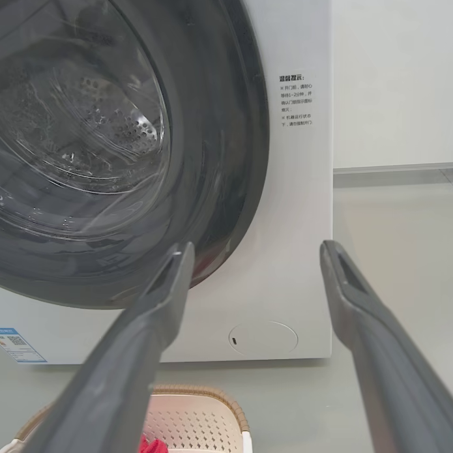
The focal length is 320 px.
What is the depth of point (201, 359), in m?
0.580
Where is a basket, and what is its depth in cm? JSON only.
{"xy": [197, 421], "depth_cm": 42.0}
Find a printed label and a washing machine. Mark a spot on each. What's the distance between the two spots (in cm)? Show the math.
Printed label: pixel (295, 82), depth ~ 30.3 cm
Washing machine: pixel (92, 122), depth ~ 38.2 cm
Gap in the image plane ~ 23.7 cm
Depth gap = 38.2 - 30.3 = 7.9 cm
Straight-line distance = sqrt(gap in the image plane**2 + depth gap**2) = sqrt(23.7**2 + 7.9**2) = 25.0 cm
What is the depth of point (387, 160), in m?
0.997
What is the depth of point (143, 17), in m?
0.270
